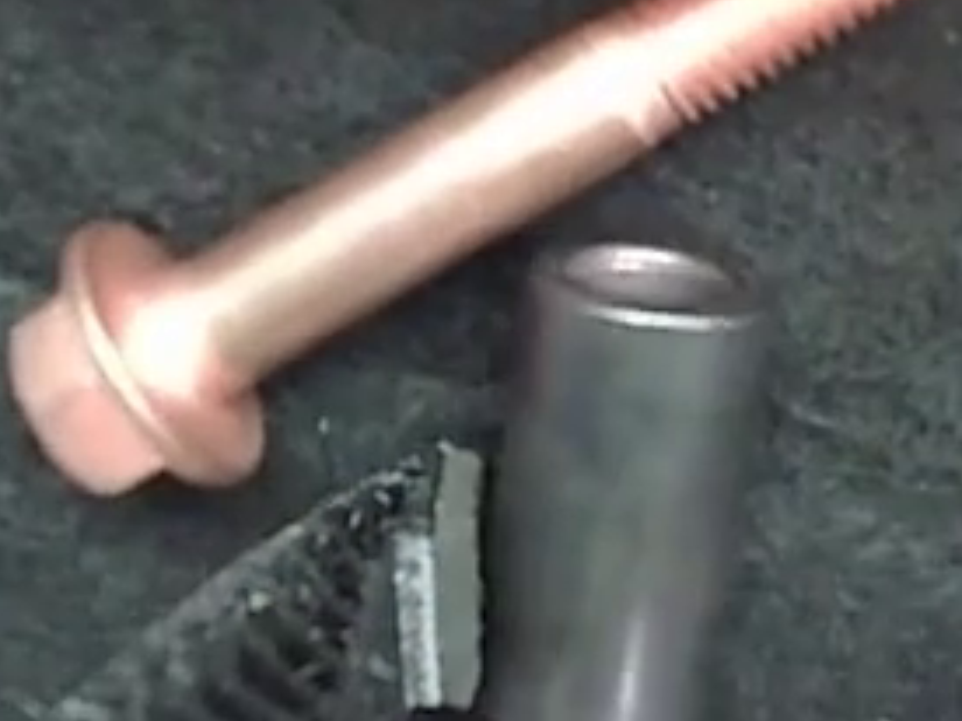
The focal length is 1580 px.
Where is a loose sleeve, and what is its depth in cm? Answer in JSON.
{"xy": [624, 509], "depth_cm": 12.6}
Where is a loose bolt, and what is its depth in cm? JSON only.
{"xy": [491, 176], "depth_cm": 12.4}
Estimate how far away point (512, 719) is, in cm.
12.9
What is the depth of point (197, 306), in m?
0.126
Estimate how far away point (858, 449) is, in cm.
13.7
